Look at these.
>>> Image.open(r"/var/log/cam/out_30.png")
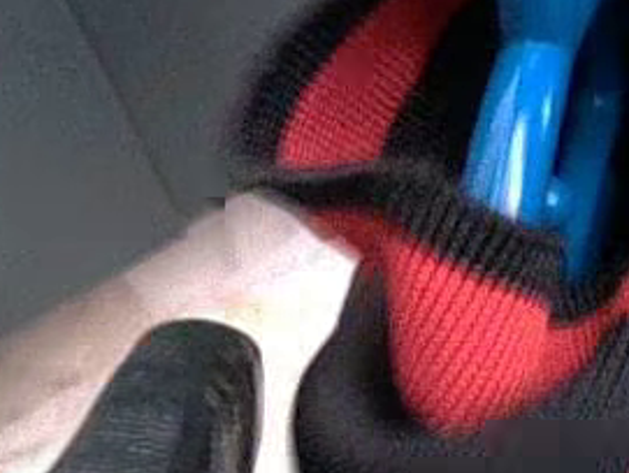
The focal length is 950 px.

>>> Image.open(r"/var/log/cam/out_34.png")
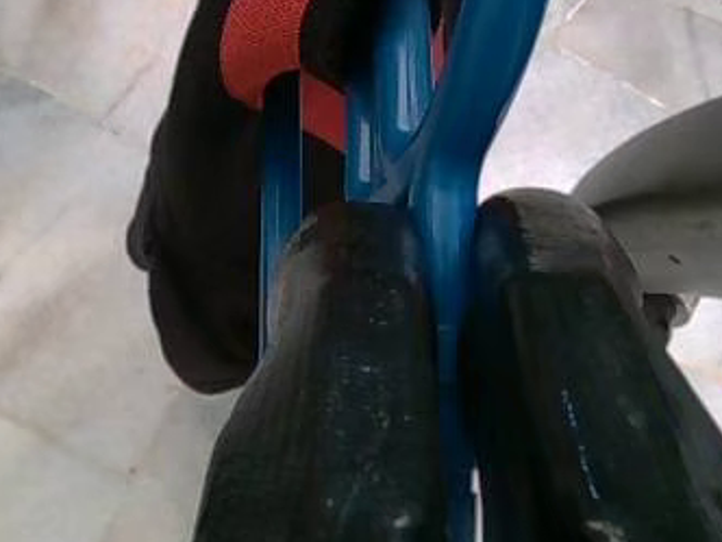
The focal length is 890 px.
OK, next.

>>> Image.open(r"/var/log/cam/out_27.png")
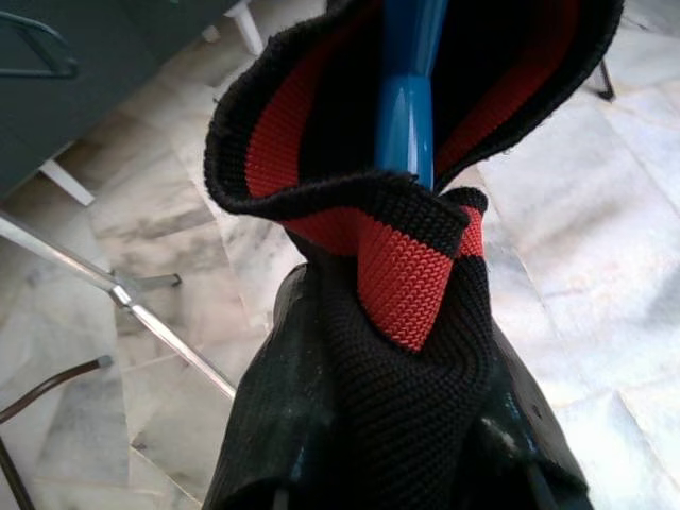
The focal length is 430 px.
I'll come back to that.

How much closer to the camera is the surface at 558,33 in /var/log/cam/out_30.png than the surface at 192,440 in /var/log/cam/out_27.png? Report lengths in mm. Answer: 758 mm
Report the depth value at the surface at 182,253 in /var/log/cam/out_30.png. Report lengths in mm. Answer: 1183 mm
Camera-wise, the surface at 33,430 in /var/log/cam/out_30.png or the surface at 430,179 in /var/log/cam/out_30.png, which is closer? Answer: the surface at 430,179 in /var/log/cam/out_30.png
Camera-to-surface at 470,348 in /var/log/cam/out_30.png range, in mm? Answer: 72 mm
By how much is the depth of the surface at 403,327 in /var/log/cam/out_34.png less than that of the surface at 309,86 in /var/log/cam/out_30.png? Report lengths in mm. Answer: 21 mm
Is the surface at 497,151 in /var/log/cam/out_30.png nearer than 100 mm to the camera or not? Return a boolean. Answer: true
